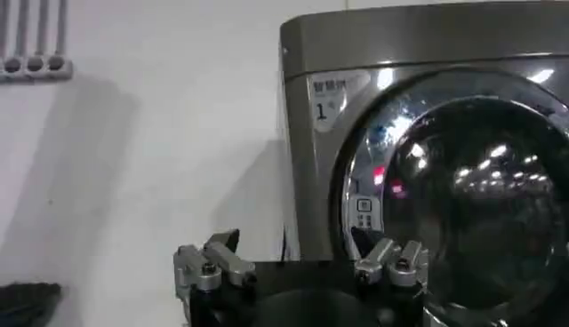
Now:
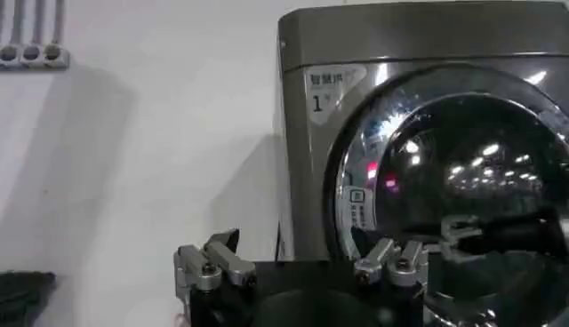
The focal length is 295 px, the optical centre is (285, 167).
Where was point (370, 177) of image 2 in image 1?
[376, 183]
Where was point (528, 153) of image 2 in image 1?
[537, 153]
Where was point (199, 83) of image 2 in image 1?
[201, 90]
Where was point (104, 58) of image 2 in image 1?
[106, 67]
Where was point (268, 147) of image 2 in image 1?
[272, 154]
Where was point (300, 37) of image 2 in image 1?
[302, 44]
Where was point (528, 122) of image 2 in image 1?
[538, 124]
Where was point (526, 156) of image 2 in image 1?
[535, 157]
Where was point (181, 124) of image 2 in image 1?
[184, 132]
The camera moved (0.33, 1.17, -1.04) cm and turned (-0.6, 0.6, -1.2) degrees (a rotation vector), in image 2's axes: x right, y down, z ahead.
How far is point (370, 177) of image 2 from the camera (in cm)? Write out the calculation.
In image 1: (376, 183)
Lens distortion: small
Without the rotation = (376, 183) rotated by (0.6, -0.6, 1.2) degrees = (372, 182)
Shift in y = 182 - 177 = 5 px, too small to triangulate
Depth: about 53.5 cm
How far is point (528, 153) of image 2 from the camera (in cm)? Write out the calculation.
In image 1: (537, 153)
Lens distortion: small
Without the rotation = (537, 153) rotated by (0.6, -0.6, 1.2) degrees = (532, 155)
Shift in x = 532 - 528 = 4 px, too small to triangulate
Depth: about 64.1 cm
